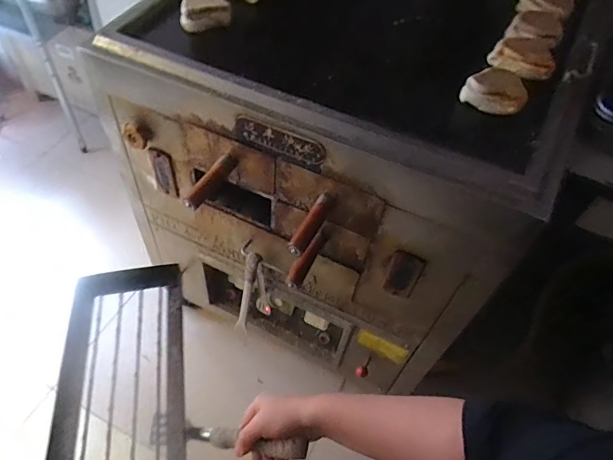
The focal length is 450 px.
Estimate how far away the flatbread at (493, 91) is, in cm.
77.5
